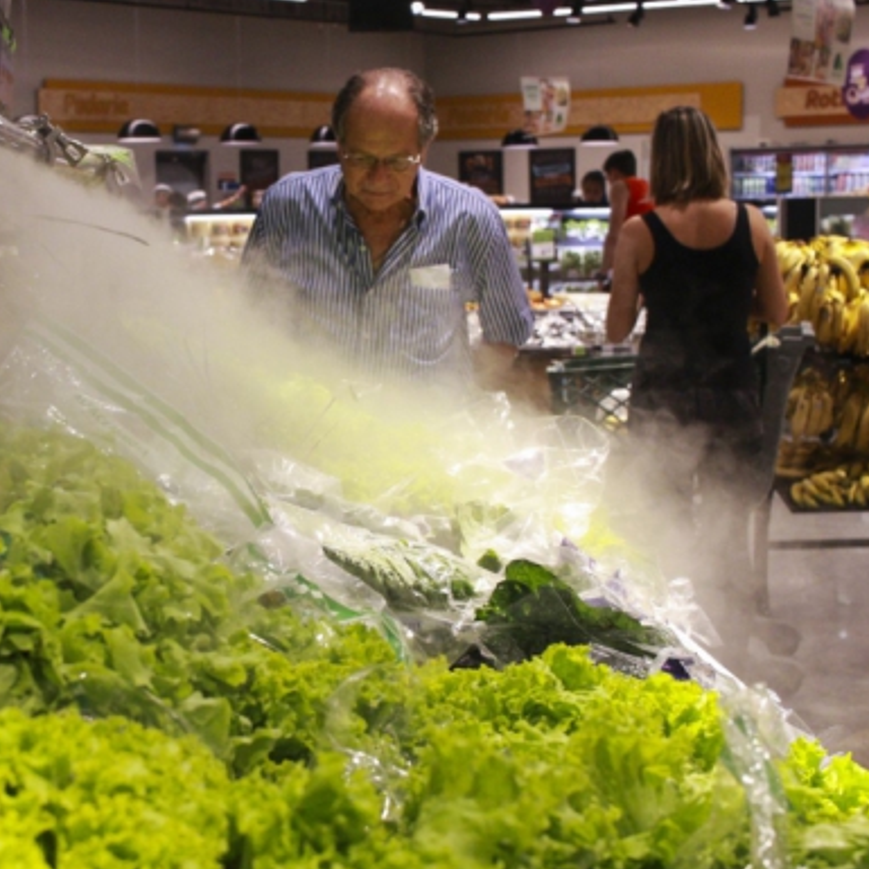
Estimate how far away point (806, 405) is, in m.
6.60
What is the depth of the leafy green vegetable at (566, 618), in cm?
184.4
